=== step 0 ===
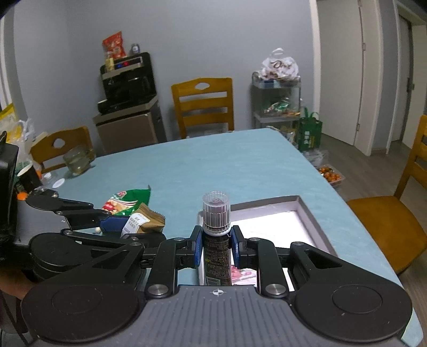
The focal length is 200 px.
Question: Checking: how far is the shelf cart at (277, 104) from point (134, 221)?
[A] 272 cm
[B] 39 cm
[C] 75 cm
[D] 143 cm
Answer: D

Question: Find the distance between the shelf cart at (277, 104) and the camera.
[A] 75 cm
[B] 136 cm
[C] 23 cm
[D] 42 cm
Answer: B

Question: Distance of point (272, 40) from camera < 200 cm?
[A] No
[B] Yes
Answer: B

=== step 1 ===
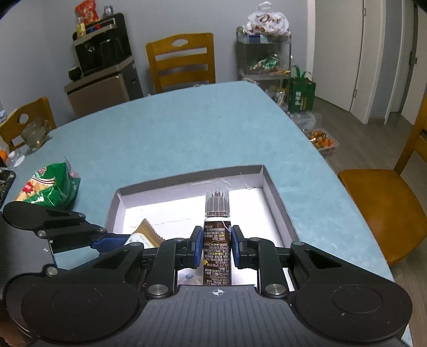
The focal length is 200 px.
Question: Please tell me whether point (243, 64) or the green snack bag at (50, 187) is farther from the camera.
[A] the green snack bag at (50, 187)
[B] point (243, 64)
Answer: B

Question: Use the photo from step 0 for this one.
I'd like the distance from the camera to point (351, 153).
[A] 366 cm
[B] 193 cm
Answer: B

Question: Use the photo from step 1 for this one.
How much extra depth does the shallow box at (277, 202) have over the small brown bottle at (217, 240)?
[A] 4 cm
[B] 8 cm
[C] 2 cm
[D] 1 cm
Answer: B

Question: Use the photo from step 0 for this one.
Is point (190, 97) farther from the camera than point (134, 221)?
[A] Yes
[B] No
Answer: A

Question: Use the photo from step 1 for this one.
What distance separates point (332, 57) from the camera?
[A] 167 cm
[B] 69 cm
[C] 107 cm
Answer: A

